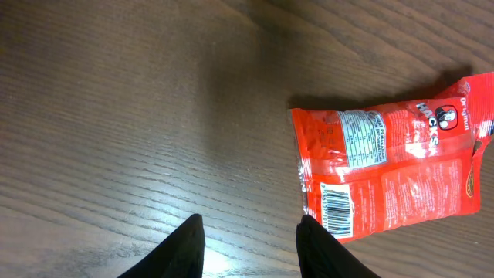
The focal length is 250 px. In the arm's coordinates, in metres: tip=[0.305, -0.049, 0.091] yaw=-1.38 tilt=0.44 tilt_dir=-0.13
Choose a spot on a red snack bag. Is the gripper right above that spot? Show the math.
Red snack bag: pixel (387, 153)
Where the gripper would land: (228, 177)
Offset right in the image: about 0.111 m
Offset up in the image: about 0.021 m
Image right, in the arm's axes = (cos(yaw), sin(yaw)) = (cos(-1.38), sin(-1.38)) = (0.190, -0.982)
Image up, in the arm's axes = (-sin(yaw), cos(yaw)) = (0.982, 0.190)
Move = offset right * image right + offset up * image up = 0.111 * (0.190, -0.982) + 0.021 * (0.982, 0.190) = (0.042, -0.105) m
Target = tip + move = (0.305, -0.049) + (0.042, -0.105) = (0.347, -0.154) m
Distance to move = sqrt(0.042^2 + (-0.105)^2) = 0.113 m
Lined up (within 0.02 m)? 0.113 >= 0.02, so no
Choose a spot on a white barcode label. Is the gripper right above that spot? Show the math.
White barcode label: pixel (336, 204)
Where the gripper would land: (228, 177)
Offset right in the image: about 0.077 m
Offset up in the image: about -0.017 m
Image right, in the arm's axes = (cos(yaw), sin(yaw)) = (cos(-1.38), sin(-1.38)) = (0.190, -0.982)
Image up, in the arm's axes = (-sin(yaw), cos(yaw)) = (0.982, 0.190)
Move = offset right * image right + offset up * image up = 0.077 * (0.190, -0.982) + (-0.017) * (0.982, 0.190) = (-0.002, -0.079) m
Target = tip + move = (0.305, -0.049) + (-0.002, -0.079) = (0.303, -0.128) m
Distance to move = sqrt((-0.002)^2 + (-0.079)^2) = 0.079 m
Lined up (within 0.02 m)? 0.079 >= 0.02, so no
